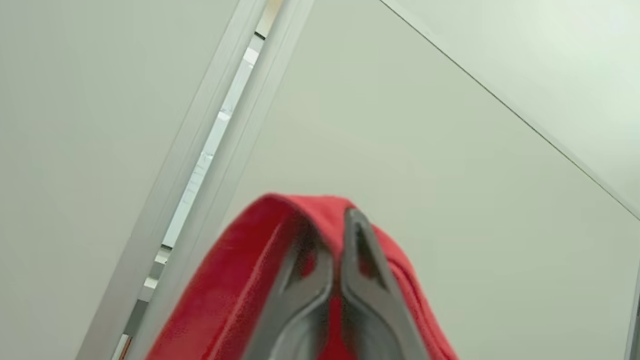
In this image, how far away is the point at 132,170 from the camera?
46.2 cm

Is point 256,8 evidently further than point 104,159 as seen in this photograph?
Yes

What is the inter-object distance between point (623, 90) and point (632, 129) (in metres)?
0.090

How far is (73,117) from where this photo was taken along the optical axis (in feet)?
1.447

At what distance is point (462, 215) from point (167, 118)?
1.516 feet

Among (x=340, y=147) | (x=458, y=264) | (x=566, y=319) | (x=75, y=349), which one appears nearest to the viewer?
(x=75, y=349)

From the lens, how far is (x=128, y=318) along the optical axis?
1.438ft

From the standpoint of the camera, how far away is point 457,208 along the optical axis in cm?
69.5

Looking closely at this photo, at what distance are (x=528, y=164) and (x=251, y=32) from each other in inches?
21.28

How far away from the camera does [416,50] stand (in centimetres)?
68.0

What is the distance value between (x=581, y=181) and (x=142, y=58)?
82.1 cm

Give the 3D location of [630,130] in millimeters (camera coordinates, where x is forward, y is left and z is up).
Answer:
(978, -689, 111)

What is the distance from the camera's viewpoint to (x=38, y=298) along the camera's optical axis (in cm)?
40.0

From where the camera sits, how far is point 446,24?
0.712 meters

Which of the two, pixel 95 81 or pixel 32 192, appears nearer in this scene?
pixel 32 192

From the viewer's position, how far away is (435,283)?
2.149 feet

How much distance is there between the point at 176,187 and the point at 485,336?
0.530 m

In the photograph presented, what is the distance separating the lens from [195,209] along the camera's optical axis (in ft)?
1.612

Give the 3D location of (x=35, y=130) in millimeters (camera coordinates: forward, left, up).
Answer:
(422, 272, 48)

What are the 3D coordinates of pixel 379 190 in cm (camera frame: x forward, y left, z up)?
(62.1, -8.3, -1.6)

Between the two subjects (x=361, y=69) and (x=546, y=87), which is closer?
(x=361, y=69)

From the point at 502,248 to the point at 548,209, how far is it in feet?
0.493

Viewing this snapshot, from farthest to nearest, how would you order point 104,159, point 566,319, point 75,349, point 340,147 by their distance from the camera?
point 566,319
point 340,147
point 104,159
point 75,349
